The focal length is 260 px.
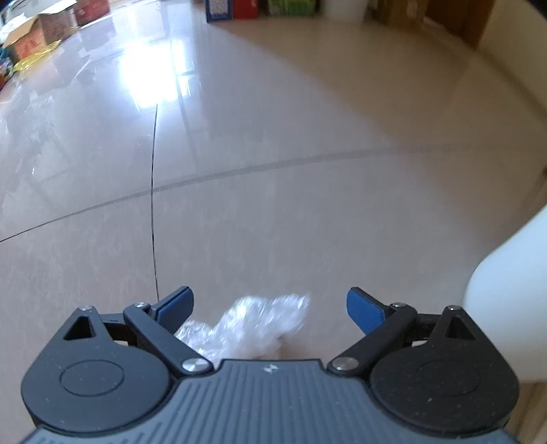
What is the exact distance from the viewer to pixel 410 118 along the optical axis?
466 mm

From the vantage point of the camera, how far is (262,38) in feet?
2.06

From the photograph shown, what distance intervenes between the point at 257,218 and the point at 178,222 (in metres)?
0.11

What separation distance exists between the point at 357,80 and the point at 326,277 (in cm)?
50.4

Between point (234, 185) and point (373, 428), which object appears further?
point (234, 185)

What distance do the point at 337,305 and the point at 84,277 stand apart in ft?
1.11

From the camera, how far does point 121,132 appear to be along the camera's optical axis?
0.40 m

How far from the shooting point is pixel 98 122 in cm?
42.2

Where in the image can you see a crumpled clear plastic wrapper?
(246, 328)

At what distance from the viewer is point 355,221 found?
337 mm

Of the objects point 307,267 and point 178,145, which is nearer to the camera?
point 307,267

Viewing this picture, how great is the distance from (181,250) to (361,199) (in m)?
0.26

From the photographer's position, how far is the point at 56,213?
0.32m

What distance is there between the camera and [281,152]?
0.39 m

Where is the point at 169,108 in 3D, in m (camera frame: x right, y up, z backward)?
(-0.206, 0.240, -0.436)

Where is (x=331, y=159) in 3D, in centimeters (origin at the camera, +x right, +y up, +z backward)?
(9.3, 11.1, -38.7)

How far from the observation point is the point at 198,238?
31.4 cm

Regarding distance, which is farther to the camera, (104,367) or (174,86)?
(174,86)

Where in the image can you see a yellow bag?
[37, 57]
